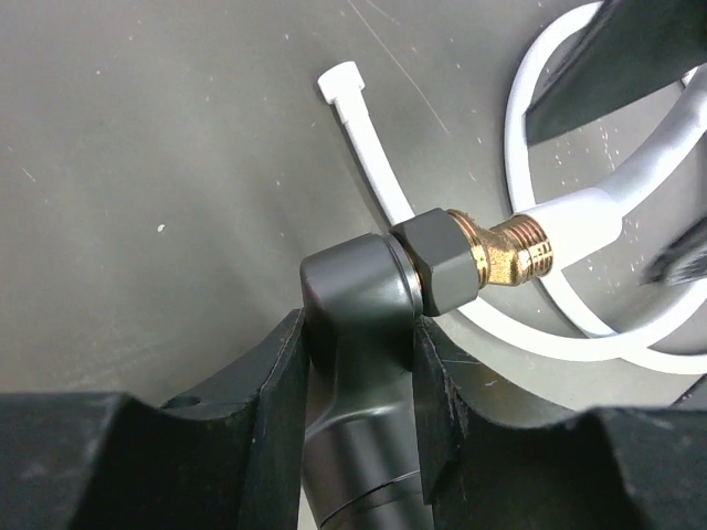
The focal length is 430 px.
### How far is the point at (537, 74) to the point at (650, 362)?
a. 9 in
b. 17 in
a

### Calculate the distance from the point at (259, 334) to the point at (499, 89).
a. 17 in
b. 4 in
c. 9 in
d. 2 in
c

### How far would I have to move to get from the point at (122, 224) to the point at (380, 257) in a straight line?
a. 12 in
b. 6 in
b

